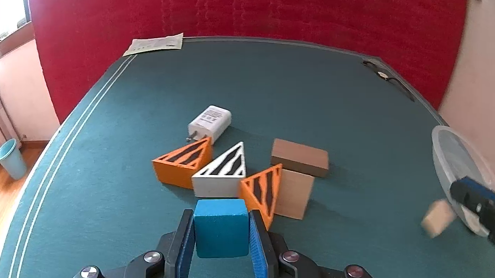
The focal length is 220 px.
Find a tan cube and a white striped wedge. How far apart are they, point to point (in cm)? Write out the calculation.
Tan cube: pixel (294, 195), depth ~ 17.1 cm
White striped wedge: pixel (220, 174), depth ~ 16.7 cm
Difference in the image plane ~ 6.4 cm
Depth difference = 17.1 - 16.7 = 0.4 cm
Straight-line distance = sqrt(difference in the image plane**2 + depth difference**2) = sqrt(6.4**2 + 0.4**2) = 6.4 cm
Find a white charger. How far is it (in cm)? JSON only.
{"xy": [210, 123], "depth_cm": 22.1}
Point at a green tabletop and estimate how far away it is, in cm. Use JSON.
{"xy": [117, 194], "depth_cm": 18.6}
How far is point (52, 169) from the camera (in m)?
0.20
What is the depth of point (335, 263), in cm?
14.2
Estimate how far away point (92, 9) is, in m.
0.44
